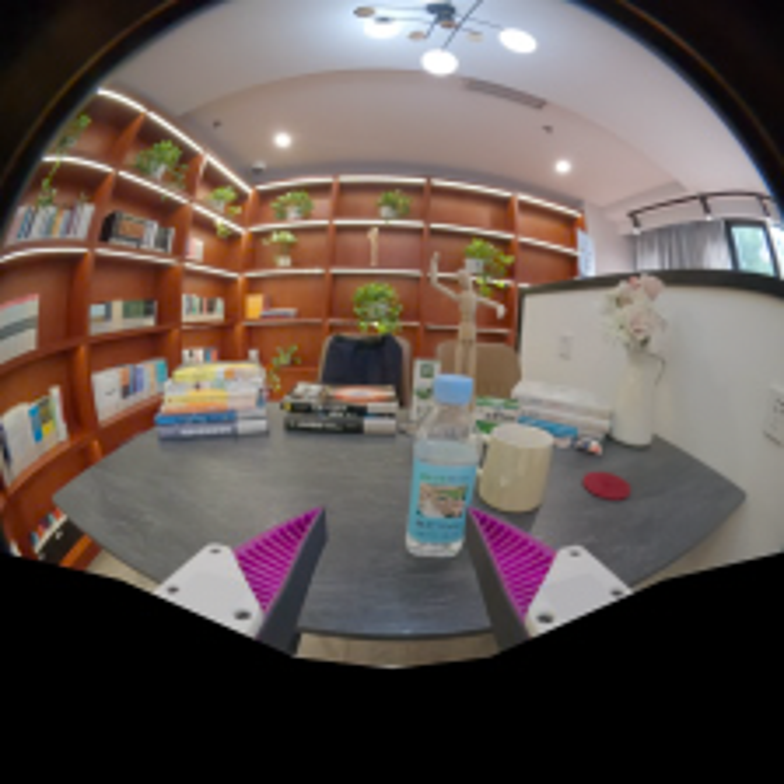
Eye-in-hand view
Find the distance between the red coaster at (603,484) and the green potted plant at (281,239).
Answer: It comes to 2711 millimetres.
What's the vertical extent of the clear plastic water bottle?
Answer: Its top is 165 millimetres up.
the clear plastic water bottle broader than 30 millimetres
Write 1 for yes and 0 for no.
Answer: 1
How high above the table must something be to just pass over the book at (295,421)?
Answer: Its top is 24 millimetres up.
